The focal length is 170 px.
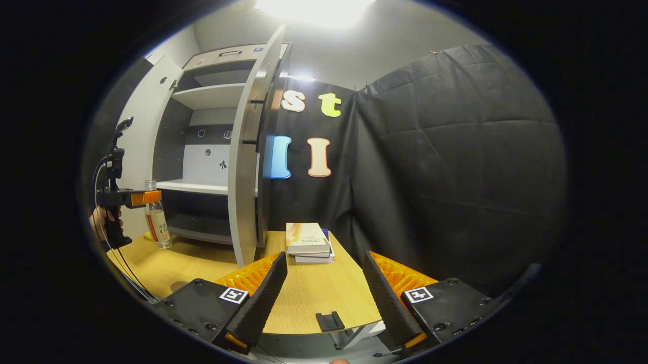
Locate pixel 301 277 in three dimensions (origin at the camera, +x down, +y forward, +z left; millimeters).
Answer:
(415, 511, 84)

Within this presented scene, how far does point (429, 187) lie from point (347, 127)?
84.6 centimetres

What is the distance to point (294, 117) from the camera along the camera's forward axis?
1.012 m

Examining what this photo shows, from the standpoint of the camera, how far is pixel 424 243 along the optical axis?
641 millimetres

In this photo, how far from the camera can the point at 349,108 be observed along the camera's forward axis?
1215mm

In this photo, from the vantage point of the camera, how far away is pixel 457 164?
50.6 centimetres

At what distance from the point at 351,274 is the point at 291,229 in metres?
0.373

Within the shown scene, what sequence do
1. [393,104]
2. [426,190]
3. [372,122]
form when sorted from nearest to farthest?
[426,190] < [393,104] < [372,122]

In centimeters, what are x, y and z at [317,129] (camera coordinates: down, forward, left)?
(-44.9, 109.3, 3.9)

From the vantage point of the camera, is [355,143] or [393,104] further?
[355,143]

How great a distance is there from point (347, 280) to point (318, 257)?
181mm

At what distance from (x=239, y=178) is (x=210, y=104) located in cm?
69.2

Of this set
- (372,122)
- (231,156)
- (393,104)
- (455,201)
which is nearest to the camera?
(231,156)

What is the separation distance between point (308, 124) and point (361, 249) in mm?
1078

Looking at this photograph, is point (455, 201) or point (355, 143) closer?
point (455, 201)

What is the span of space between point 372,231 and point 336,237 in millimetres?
302

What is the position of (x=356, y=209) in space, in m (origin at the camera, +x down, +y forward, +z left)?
(0.204, 1.100, -0.240)

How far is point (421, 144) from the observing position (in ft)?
2.239

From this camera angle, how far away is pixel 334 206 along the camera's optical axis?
1.156 meters

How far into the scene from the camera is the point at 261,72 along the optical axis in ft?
0.855

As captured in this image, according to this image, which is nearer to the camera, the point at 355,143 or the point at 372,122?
the point at 372,122

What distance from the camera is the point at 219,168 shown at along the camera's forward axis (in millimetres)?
717

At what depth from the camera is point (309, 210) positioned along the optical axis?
1079mm
